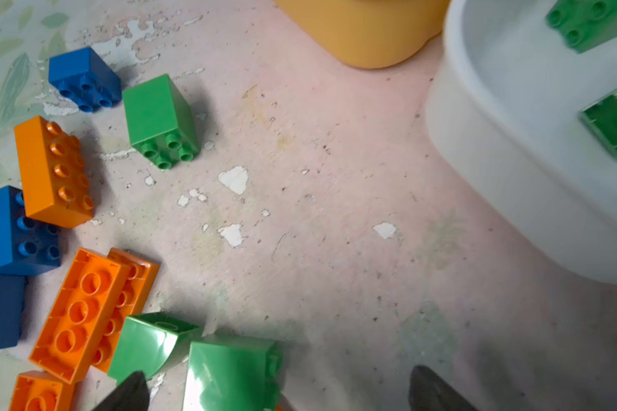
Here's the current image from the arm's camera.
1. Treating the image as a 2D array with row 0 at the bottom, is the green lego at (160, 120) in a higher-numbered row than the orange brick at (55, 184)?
yes
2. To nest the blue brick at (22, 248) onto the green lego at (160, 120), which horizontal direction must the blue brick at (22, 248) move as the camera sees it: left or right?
right
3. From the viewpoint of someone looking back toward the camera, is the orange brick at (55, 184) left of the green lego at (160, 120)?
no
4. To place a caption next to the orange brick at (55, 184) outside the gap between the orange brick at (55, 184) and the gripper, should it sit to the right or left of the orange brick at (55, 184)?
left
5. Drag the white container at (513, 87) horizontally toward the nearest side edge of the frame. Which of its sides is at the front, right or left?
right
